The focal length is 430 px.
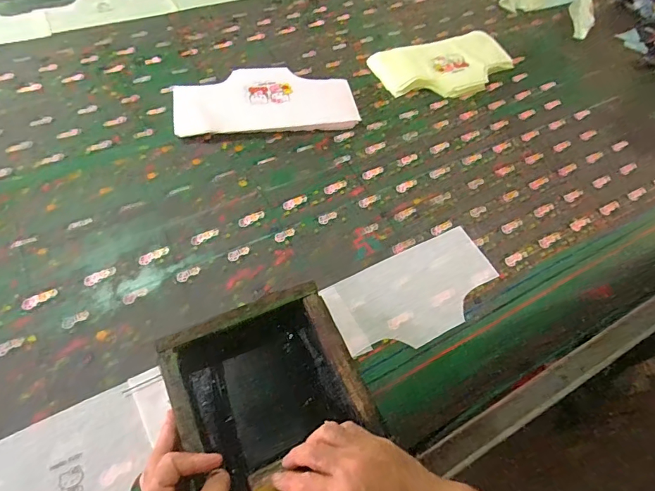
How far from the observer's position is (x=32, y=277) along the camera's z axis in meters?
0.61

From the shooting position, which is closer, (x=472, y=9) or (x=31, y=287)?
(x=31, y=287)

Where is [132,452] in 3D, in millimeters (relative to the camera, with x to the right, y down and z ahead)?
(-221, 234, 501)

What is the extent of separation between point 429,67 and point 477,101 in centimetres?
12.7

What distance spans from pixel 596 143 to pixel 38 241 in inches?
39.59

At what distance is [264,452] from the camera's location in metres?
0.51

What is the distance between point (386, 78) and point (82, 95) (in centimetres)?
60.4

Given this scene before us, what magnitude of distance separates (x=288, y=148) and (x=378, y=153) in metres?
0.17

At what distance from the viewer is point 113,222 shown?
67.0 cm

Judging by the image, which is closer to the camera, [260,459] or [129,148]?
[260,459]

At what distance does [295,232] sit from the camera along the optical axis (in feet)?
2.24

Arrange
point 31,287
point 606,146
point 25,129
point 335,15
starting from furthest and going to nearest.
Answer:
1. point 335,15
2. point 606,146
3. point 25,129
4. point 31,287

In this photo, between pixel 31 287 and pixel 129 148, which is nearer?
pixel 31 287

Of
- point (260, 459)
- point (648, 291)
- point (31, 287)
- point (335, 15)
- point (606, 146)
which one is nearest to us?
point (260, 459)

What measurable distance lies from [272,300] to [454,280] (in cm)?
27.3

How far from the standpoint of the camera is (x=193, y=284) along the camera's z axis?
62.3 centimetres

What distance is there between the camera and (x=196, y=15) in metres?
1.02

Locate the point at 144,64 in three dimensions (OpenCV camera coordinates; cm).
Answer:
(-38.1, -37.7, 90.3)

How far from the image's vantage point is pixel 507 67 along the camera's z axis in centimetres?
96.6

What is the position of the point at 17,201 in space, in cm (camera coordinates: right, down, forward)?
(-48.1, -6.9, 68.6)

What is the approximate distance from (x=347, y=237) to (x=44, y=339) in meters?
0.43

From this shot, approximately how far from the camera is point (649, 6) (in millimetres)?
1171

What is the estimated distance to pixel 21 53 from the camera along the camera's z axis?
2.923 feet
